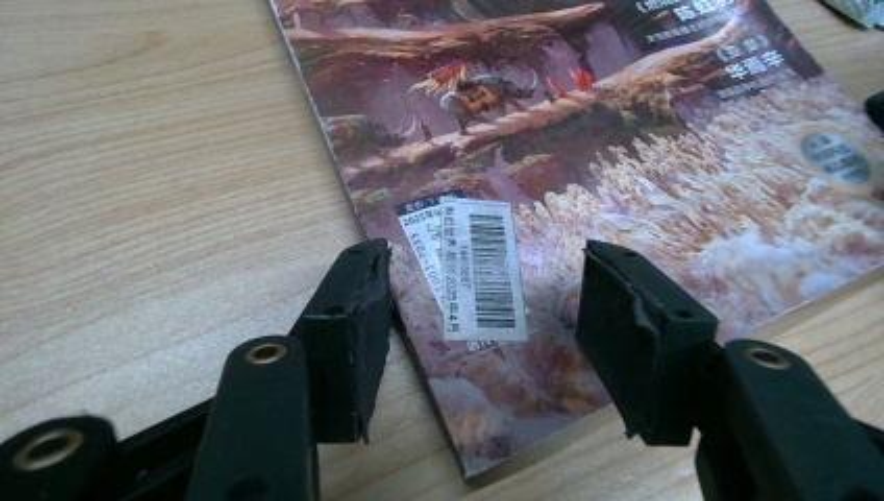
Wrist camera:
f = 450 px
Which direction, right or left, gets the barcode sticker over to the magazine? Right.
Relative to the barcode sticker, is the magazine up or down in the image? Up.
Is the width of the barcode sticker larger than 3 cm? Yes or no? No.
